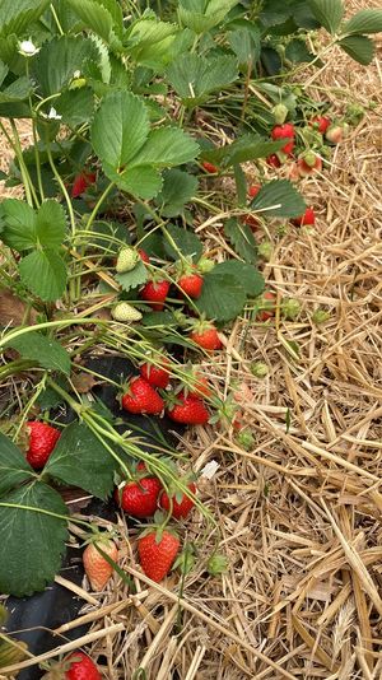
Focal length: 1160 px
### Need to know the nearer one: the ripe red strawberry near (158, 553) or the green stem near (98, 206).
ripe red strawberry

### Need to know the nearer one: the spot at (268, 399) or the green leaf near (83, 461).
green leaf near (83, 461)

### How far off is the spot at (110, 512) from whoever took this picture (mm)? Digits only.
948

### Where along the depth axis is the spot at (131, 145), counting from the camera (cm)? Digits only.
97.8

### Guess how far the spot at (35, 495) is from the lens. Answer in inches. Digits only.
34.9

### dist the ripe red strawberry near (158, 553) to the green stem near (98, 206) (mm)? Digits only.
331

